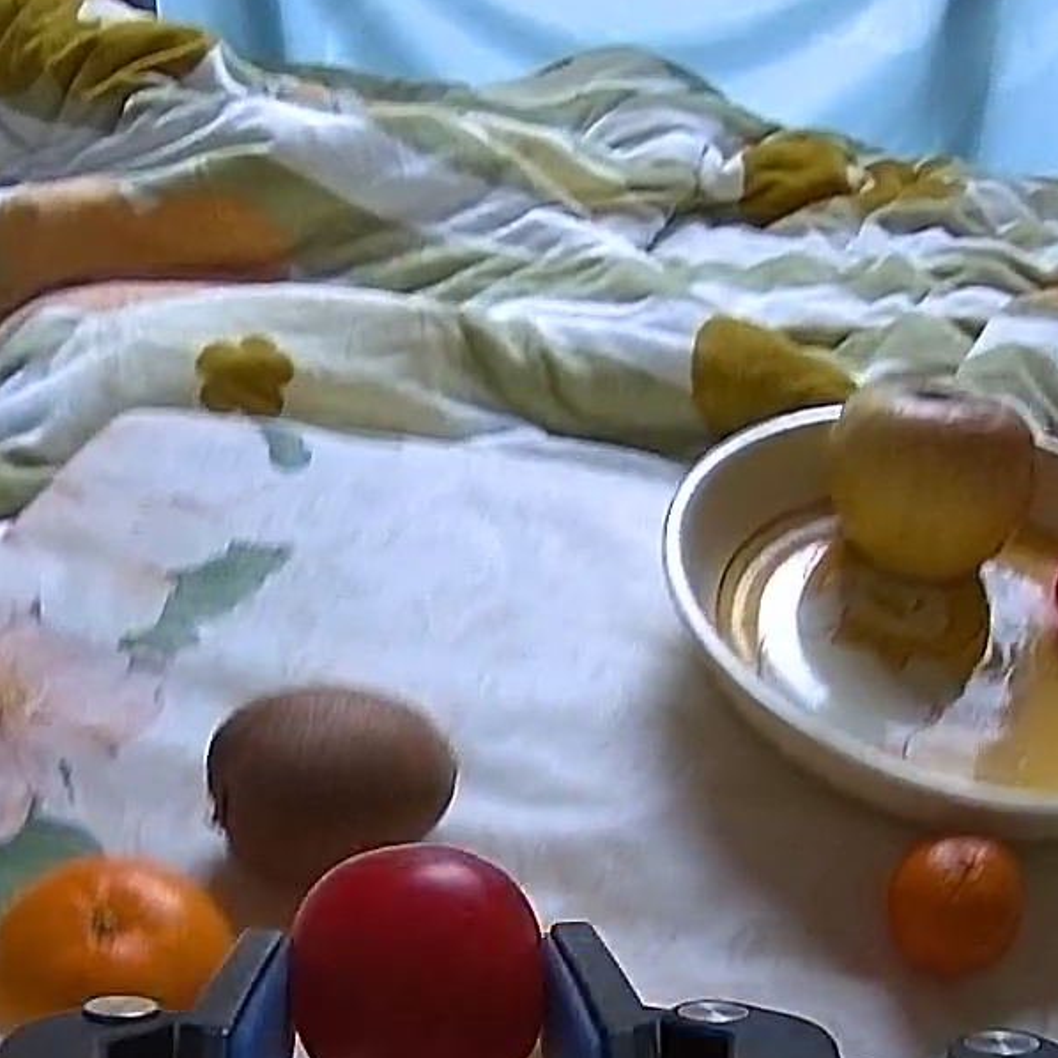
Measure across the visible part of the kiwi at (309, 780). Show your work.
True span: about 6.1 cm
Edges: (215, 820), (437, 727)
Apparent span = sqrt((437 - 215)^2 + (820 - 727)^2) = 241 px
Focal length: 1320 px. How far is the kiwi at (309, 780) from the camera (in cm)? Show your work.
Depth = focal length * true span / apparent span = 1320 * 6.1 / 241 = 33.4 cm
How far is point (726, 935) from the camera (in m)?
0.322
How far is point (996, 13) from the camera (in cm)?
134.0
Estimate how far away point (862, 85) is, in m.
1.441
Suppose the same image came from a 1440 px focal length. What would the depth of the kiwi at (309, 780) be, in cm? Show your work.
Depth = focal length * true span / apparent span = 1440 * 6.1 / 241 = 36.4 cm
